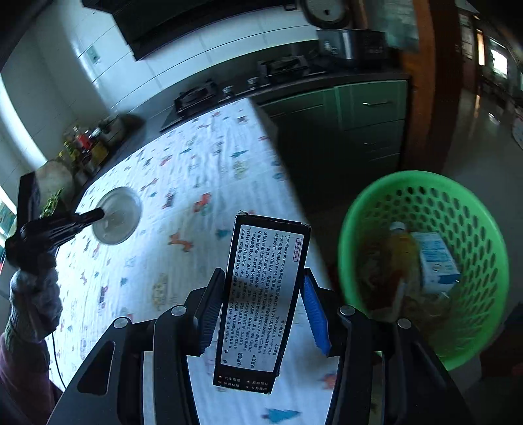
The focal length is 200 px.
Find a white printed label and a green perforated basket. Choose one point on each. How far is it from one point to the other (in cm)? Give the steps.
White printed label: pixel (261, 304), depth: about 10.3 cm
Green perforated basket: pixel (424, 261), depth: about 22.3 cm
Difference across the image: about 24.5 cm
Depth difference = 22.3 - 10.3 = 12.0 cm
Distance = sqrt(difference across the image^2 + depth difference^2) = sqrt(24.5^2 + 12.0^2) = 27.3 cm
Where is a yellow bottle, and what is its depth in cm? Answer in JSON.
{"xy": [403, 249], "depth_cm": 23.6}
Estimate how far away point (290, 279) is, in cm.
10.5
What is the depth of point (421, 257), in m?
0.231
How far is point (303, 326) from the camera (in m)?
0.159
